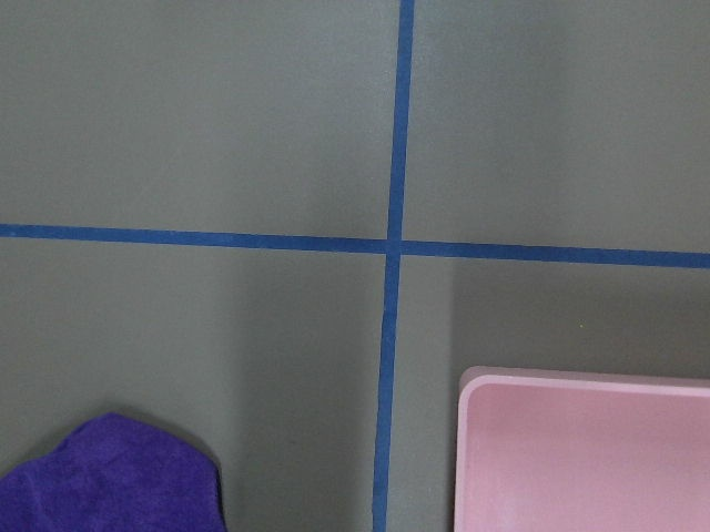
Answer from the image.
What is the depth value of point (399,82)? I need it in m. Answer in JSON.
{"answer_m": 0.365}
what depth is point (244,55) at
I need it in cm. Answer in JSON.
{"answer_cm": 37.9}
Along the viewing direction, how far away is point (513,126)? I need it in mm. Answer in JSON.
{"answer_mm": 354}
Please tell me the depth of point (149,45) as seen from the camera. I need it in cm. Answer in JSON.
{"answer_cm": 38.7}
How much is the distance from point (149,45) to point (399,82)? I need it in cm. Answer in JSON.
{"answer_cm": 19.2}
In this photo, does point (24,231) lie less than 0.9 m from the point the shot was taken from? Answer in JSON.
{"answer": true}
